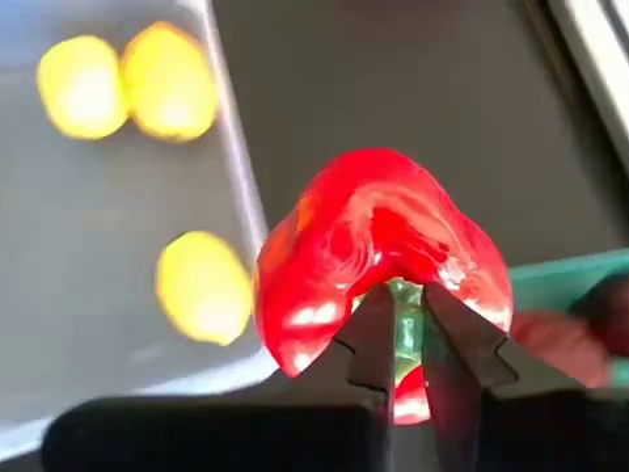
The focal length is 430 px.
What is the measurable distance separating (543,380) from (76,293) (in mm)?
302

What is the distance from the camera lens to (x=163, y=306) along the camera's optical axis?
298 millimetres

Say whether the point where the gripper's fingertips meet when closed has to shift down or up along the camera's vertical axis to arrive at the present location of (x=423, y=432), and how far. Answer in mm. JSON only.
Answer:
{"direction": "down", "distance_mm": 123}

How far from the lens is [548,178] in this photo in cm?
35.8

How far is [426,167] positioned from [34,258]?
0.945ft

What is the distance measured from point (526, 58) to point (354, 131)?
0.620 ft

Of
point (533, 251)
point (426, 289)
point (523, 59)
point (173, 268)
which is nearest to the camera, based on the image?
point (426, 289)

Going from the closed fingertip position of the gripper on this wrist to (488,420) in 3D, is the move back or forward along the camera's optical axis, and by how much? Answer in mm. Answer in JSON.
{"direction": "back", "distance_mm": 52}

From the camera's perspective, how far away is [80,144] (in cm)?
31.5

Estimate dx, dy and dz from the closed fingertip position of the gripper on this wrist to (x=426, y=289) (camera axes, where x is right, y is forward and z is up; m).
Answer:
(0.005, -0.009, 0.006)

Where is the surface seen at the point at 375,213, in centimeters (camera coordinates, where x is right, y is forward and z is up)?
(1.6, 11.1, 0.6)

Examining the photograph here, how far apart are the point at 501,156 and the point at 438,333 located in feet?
1.061

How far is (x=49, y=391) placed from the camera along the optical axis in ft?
0.915

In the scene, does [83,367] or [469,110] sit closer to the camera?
[83,367]

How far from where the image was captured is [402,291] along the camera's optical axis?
0.102m

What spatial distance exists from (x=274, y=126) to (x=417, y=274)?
0.255m

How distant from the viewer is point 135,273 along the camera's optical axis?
30.1 cm

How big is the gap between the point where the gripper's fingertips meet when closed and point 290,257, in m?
0.031

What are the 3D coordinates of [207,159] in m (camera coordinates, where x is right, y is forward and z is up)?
(-0.078, 0.324, 0.057)

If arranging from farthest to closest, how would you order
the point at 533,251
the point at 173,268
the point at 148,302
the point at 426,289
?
1. the point at 533,251
2. the point at 148,302
3. the point at 173,268
4. the point at 426,289

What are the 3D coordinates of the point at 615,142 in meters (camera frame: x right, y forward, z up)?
(0.276, 0.365, 0.086)

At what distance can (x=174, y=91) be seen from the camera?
279mm

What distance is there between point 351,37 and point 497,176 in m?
0.172

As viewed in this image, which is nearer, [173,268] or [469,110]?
[173,268]

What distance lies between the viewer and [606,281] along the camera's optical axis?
291 millimetres

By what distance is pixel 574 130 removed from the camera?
1.221ft

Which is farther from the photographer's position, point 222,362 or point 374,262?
point 222,362
